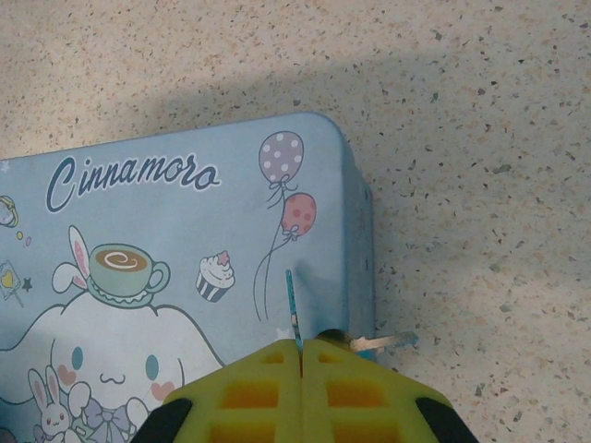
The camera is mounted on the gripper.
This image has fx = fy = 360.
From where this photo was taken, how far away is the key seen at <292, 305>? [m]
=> The estimated depth of the key seen at <292, 305> from the camera is 0.102 m.
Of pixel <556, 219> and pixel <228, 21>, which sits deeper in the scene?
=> Between pixel <556, 219> and pixel <228, 21>, the one lying at greater depth is pixel <228, 21>.
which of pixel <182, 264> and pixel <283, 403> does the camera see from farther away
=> Out of pixel <182, 264> and pixel <283, 403>, the one further from the camera is pixel <182, 264>.
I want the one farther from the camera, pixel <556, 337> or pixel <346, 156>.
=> Between pixel <556, 337> and pixel <346, 156>, the one lying at greater depth is pixel <556, 337>.
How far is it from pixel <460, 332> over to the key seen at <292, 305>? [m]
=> In the real scene, pixel <460, 332> and the key seen at <292, 305> are separated by 0.095 m, point to point.
